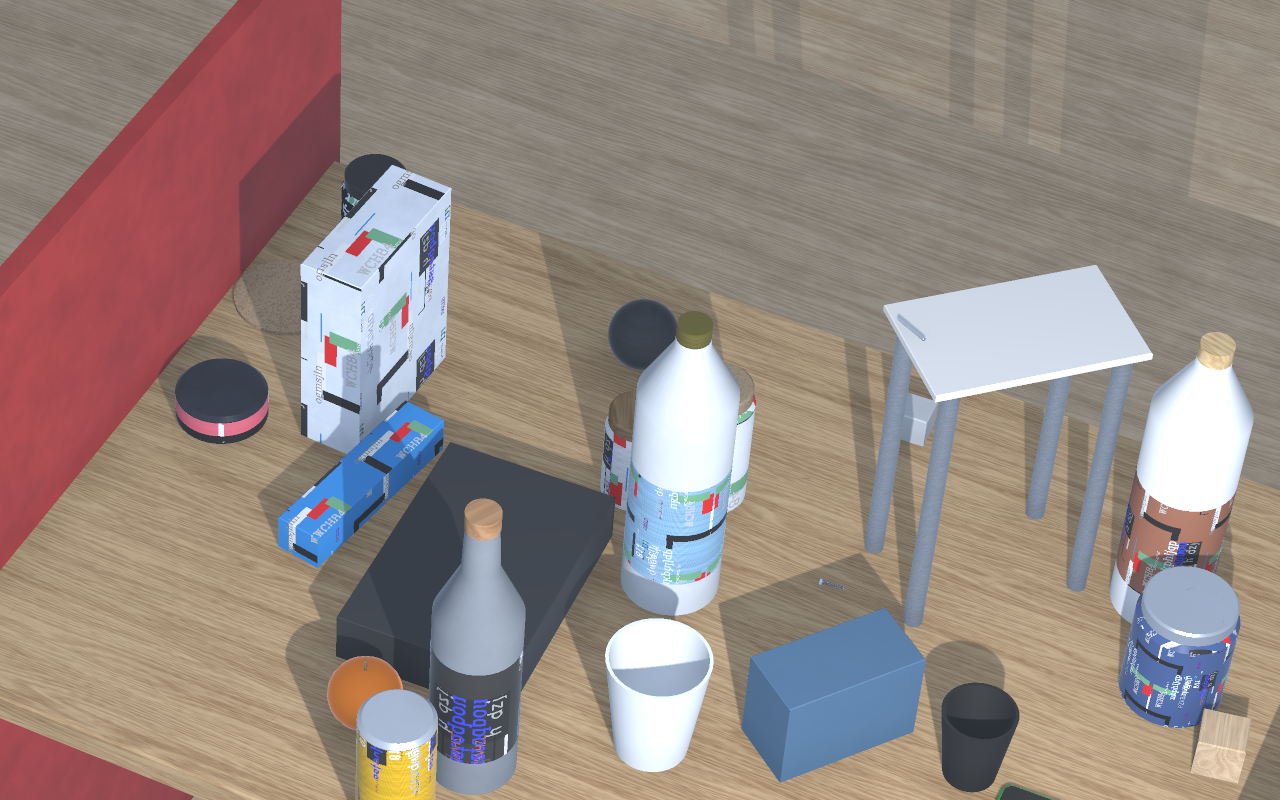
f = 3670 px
### How far is the box @ <832, 694> from me, looking through this camera, in metres? Return JSON.
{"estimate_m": 3.06}

### How far apart, point to point, are the bottle @ <680, 473> and the box @ <832, 694>, in metres? Return JSON.
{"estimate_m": 0.23}

### From where this photo was taken, how far away is point <18, 318>, in metres? Return JSON.
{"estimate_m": 3.09}

